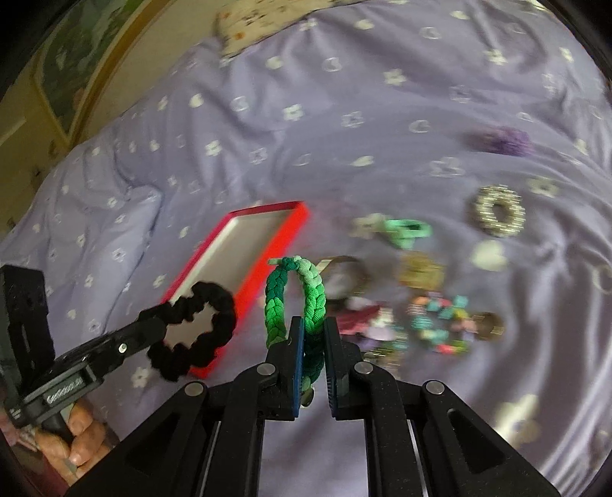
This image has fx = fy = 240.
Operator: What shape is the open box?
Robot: Rectangular
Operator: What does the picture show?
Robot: A gripper holds a braided green band above a purple patterned cloth with hair accessories, trinkets and an open red box on it.
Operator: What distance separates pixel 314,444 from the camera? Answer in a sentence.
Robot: I'd estimate 13.5 centimeters.
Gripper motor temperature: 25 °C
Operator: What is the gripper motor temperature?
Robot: The gripper motor temperature is 25 °C.
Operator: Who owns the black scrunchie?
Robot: Can't tell from the photo.
